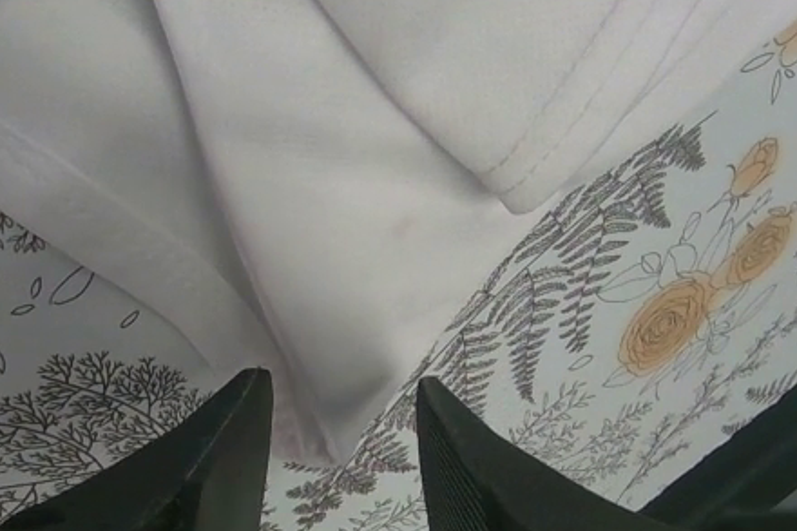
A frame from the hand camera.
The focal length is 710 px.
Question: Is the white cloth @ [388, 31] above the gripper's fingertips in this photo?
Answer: yes

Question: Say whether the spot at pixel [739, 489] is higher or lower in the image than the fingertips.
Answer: lower

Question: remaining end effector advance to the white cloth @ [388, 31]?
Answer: 0.026 m

